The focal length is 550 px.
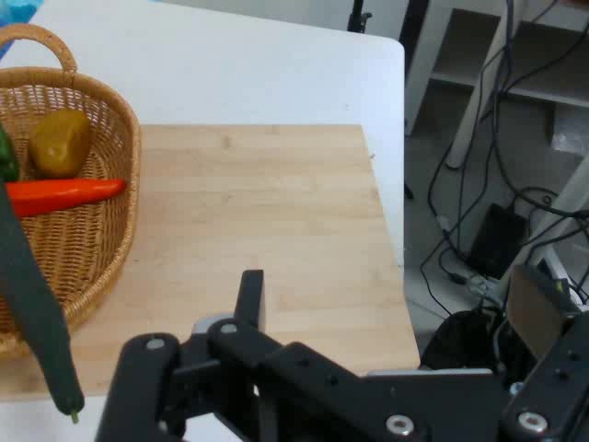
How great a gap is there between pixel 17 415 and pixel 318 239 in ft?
1.141

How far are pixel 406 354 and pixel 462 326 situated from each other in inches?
39.07

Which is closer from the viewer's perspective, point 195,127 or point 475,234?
point 195,127

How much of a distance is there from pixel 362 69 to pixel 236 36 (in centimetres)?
20.7

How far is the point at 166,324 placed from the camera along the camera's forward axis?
561 mm

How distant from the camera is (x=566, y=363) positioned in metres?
0.112

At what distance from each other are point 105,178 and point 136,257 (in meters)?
0.119

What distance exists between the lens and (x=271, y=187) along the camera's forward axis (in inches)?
27.34

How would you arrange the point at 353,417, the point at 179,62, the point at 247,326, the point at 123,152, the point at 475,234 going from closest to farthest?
the point at 353,417 → the point at 247,326 → the point at 123,152 → the point at 179,62 → the point at 475,234

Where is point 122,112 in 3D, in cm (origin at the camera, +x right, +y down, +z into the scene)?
(-20.3, -12.7, 66.1)

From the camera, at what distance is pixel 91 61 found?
812mm

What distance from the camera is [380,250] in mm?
649

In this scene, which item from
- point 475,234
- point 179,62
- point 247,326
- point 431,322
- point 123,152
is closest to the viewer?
point 247,326

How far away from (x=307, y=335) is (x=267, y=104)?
1.200 ft

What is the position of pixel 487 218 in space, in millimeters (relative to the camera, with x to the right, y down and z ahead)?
(615, -5, 1793)

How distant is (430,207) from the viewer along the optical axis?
1.865 m

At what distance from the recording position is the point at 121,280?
1.932 ft

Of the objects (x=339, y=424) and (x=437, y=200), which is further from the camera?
(x=437, y=200)

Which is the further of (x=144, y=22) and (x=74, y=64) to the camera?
(x=144, y=22)

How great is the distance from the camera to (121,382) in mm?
114

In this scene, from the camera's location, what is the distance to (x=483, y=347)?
1.460 metres

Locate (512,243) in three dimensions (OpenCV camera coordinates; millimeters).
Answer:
(670, 72, 1732)

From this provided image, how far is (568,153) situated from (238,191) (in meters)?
1.791
